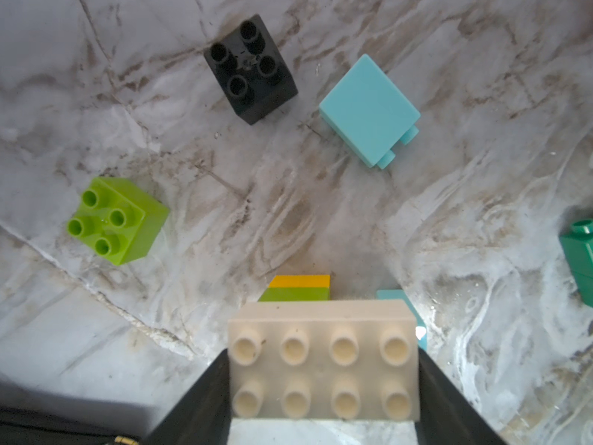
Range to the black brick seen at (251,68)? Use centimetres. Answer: 12 centimetres
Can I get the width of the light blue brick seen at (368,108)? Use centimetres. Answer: 4 centimetres
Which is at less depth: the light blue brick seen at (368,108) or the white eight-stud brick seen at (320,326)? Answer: The white eight-stud brick
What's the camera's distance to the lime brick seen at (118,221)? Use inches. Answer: 5 inches
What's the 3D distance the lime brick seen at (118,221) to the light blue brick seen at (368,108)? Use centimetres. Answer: 13 centimetres
